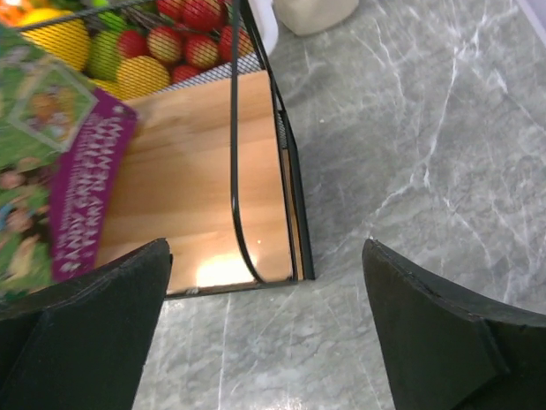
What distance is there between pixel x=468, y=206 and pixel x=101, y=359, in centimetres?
Roughly 38.1 cm.
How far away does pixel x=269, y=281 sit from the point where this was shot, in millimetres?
Roughly 222 mm.
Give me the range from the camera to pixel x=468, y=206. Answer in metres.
Roughly 0.370 m.
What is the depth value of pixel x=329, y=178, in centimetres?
Roughly 40.4 cm.
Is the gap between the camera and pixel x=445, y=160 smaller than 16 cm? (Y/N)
N.
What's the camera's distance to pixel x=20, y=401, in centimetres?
Roughly 6.8 cm.
